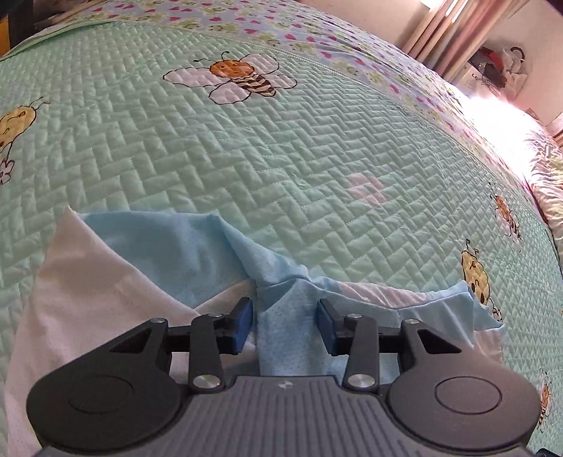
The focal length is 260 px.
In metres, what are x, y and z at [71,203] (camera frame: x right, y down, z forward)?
(-0.157, -0.030, 0.146)

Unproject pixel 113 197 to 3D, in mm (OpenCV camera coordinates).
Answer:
(-124, -33, 160)

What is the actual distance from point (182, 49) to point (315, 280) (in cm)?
37.5

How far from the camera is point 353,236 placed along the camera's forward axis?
0.719 feet

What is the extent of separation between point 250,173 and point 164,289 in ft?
0.386

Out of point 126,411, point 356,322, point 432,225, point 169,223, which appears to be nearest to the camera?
point 126,411

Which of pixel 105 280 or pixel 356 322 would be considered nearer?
pixel 356 322

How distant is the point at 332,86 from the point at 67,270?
412mm

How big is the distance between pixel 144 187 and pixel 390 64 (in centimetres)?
76.3

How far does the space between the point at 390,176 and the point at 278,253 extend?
183 millimetres

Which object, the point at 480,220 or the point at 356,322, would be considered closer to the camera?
the point at 356,322

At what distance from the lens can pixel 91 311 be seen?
118 millimetres

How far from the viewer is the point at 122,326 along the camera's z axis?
4.80 inches

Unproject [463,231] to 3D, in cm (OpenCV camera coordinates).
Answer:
(24.2, -1.6, 29.7)

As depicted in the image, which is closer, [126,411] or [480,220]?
[126,411]

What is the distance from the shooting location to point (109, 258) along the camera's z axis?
0.135m

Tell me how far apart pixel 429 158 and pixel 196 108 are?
1.100 feet

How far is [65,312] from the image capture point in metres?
0.110

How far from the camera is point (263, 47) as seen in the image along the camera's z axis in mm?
366

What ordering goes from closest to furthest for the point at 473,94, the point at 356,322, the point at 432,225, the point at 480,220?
the point at 356,322 < the point at 432,225 < the point at 480,220 < the point at 473,94

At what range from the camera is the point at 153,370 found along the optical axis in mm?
60

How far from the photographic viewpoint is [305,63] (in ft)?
1.240

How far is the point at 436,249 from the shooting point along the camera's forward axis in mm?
255
